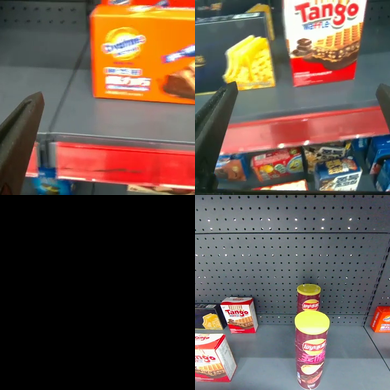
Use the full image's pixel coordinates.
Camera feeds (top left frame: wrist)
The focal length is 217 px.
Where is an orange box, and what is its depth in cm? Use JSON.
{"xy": [179, 54], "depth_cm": 24.4}
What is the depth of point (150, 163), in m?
0.228
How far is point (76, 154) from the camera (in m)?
0.232
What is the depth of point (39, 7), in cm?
44.9
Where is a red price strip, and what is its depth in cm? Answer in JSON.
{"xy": [166, 163], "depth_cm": 22.7}
